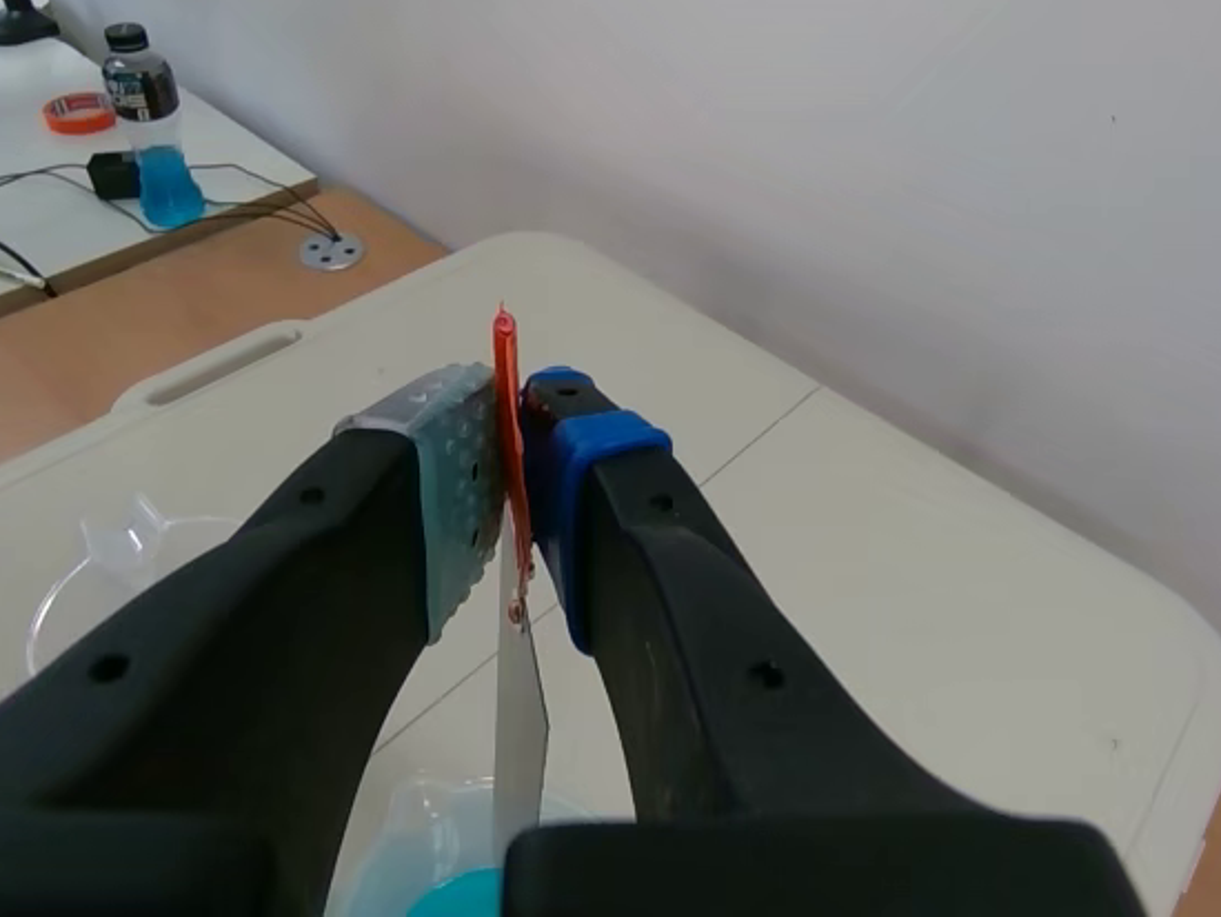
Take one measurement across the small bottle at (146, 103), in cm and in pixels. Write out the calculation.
Actual size: about 22.5 cm
Opposite edges: (122, 22), (181, 222)
Apparent size = sqrt((181 - 122)^2 + (222 - 22)^2) = 209 px
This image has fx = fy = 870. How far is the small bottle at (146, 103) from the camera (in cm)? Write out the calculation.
Distance = focal length * actual size / apparent size = 870 * 22.5 / 209 = 93.7 cm
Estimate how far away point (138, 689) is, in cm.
6.1
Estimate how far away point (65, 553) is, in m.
0.433
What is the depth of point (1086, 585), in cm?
45.9
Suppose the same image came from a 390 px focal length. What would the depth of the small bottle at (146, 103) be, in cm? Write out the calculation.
Distance = focal length * actual size / apparent size = 390 * 22.5 / 209 = 42.0 cm
